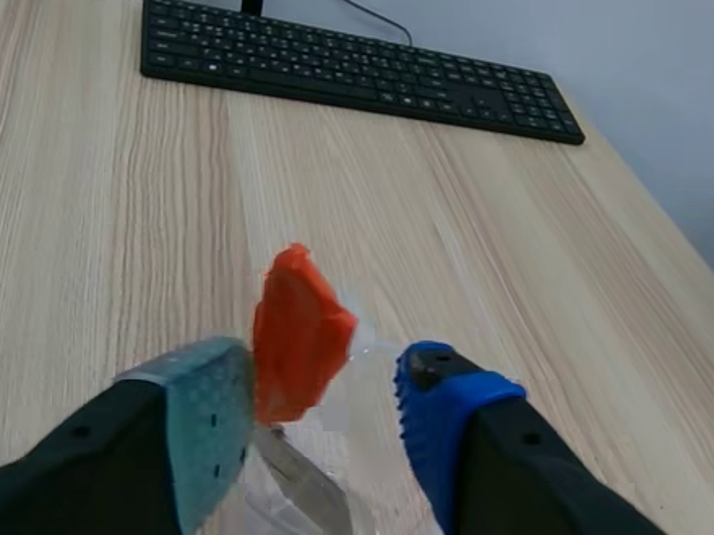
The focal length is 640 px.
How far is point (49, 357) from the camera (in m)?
0.304
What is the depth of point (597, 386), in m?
0.397
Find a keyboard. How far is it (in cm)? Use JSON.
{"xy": [359, 65], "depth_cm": 57.4}
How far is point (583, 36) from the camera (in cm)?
67.8
